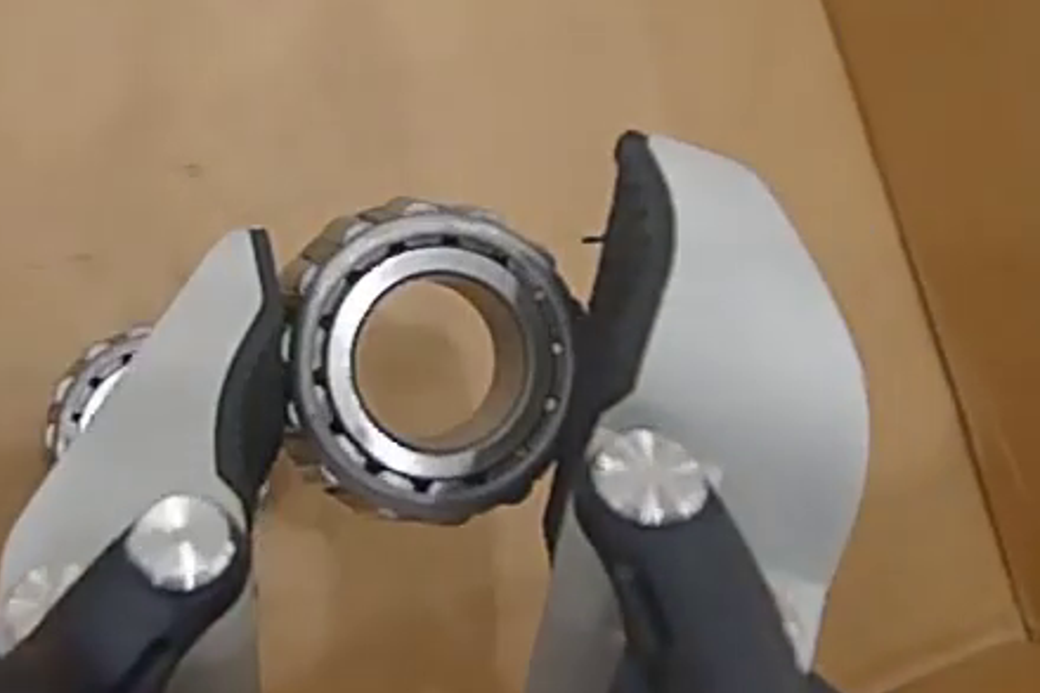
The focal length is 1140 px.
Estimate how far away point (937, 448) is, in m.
0.195
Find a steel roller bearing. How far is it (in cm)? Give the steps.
Location: (431, 476)
Endpoints: (431, 204), (431, 521)
Apparent size = 521 - 204 = 317 px
Real size: about 3.4 cm
Depth = focal length * real size / apparent size = 1140 * 3.4 / 317 = 12.2 cm
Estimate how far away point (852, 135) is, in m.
0.204
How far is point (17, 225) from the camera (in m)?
0.189
